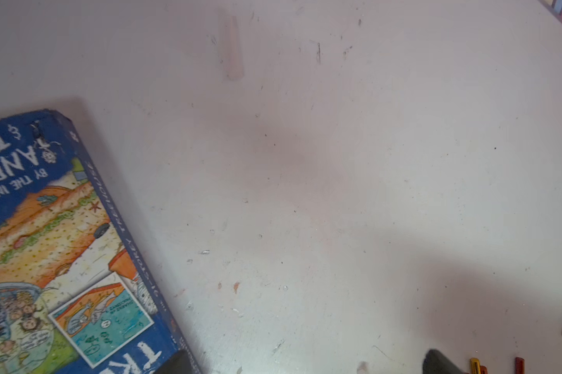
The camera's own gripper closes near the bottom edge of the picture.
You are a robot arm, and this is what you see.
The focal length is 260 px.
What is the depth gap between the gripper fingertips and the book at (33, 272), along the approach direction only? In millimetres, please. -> 52 mm
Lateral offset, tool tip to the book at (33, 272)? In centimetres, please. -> 14.8 cm to the left
